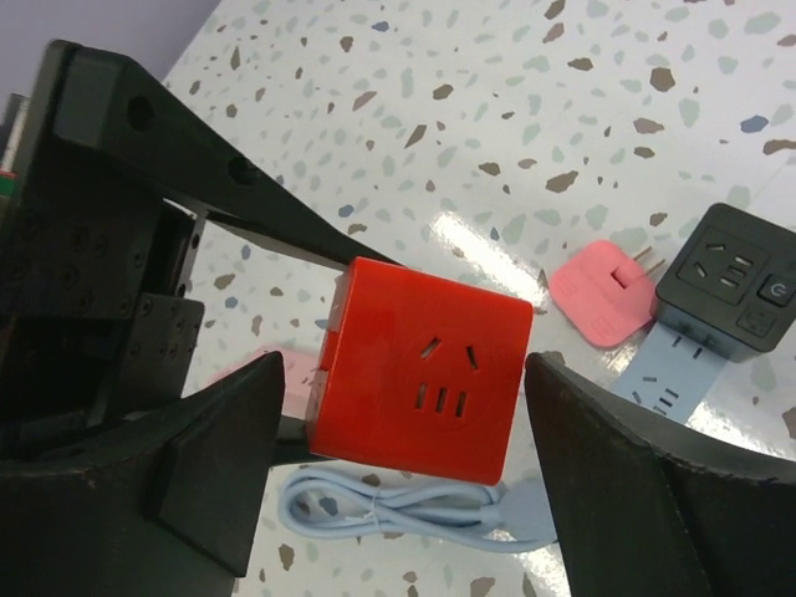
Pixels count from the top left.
To move the view from the pink plug over to the black socket cube near (734, 292), should the camera pan right or left? Right
Of the black socket cube near (734, 292) or the red socket cube near (423, 373), which one would someone be wrong to call the one on the left in this photo? The black socket cube
Which would survive longer if the image were gradually cropped from the left: the red socket cube near (423, 373) or the pink plug? The pink plug
To make the red socket cube near (423, 373) as far from the camera as the pink plug, which way would the red socket cube near (423, 373) need to move, away from the camera or toward the camera? Away from the camera
Suppose a depth sensor read the red socket cube near (423, 373) as exactly as far away as the black socket cube near (734, 292), and the reading for the black socket cube near (734, 292) was accurate. Was the reading for the red socket cube near (423, 373) too low or too high? Too high
